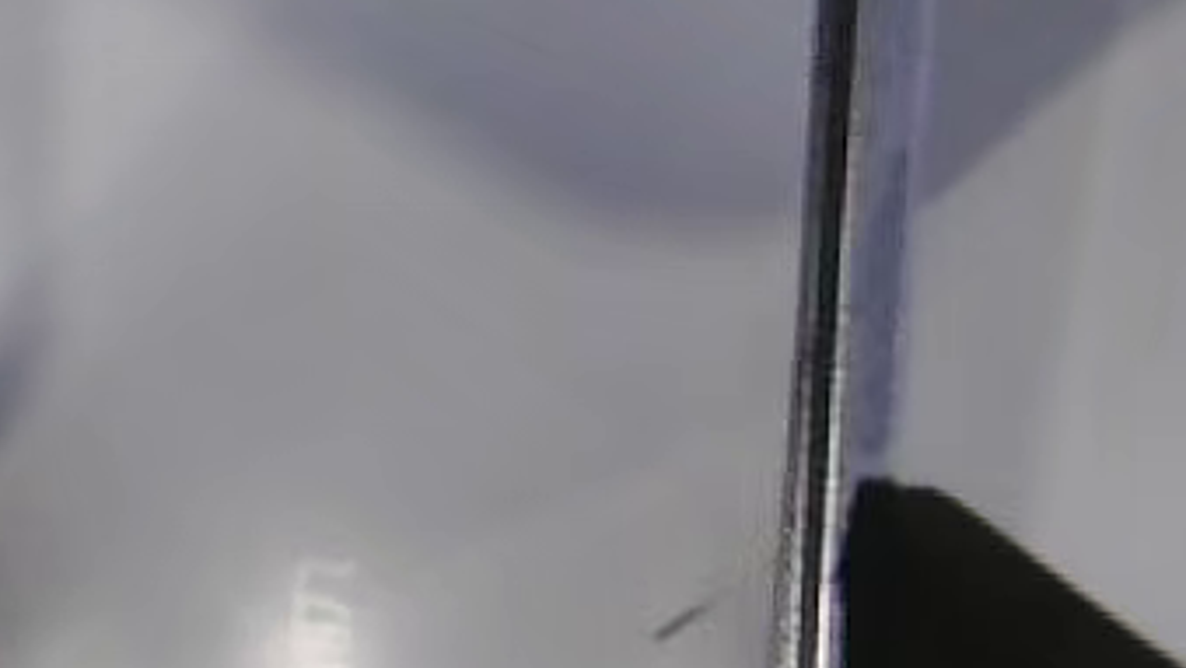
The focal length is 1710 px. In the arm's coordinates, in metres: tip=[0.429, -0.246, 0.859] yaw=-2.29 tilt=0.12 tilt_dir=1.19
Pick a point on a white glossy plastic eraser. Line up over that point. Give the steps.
White glossy plastic eraser: at (330, 410)
Where the gripper would land: (338, 600)
Gap right in the picture: about 0.000 m
Gap up in the picture: about 0.018 m
Picture right, in the arm's axes = (cos(yaw), sin(yaw)) = (cos(-2.29), sin(-2.29)) = (-0.659, -0.752)
Picture up, in the arm's axes = (-sin(yaw), cos(yaw)) = (0.752, -0.659)
Move = gap right * picture right + gap up * picture up = 0.000 * (-0.659, -0.752) + 0.018 * (0.752, -0.659) = (0.014, -0.012) m
Target = tip + move = (0.429, -0.246) + (0.014, -0.012) = (0.443, -0.258) m
Length of the move = sqrt(0.014^2 + (-0.012)^2) = 0.018 m
Lined up already (within 0.02 m)? 0.018 < 0.02, so yes
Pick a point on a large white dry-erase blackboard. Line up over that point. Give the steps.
Large white dry-erase blackboard: at (841, 162)
Where the gripper would land: (338, 600)
Gap right in the picture: about 0.036 m
Gap up in the picture: about 0.024 m
Picture right, in the arm's axes = (cos(yaw), sin(yaw)) = (cos(-2.29), sin(-2.29)) = (-0.659, -0.752)
Picture up, in the arm's axes = (-sin(yaw), cos(yaw)) = (0.752, -0.659)
Move = gap right * picture right + gap up * picture up = 0.036 * (-0.659, -0.752) + 0.024 * (0.752, -0.659) = (-0.006, -0.043) m
Target = tip + move = (0.429, -0.246) + (-0.006, -0.043) = (0.423, -0.289) m
Length of the move = sqrt((-0.006)^2 + (-0.043)^2) = 0.043 m
Lined up already (within 0.02 m)? 0.043 >= 0.02, so no
